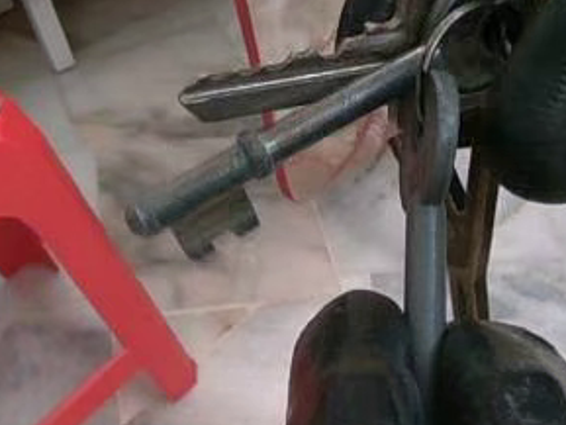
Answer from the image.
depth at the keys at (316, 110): 10 cm
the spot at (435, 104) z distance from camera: 10 cm
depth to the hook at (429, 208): 9 cm
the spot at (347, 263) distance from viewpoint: 112 cm
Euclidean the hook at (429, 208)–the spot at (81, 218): 72 cm
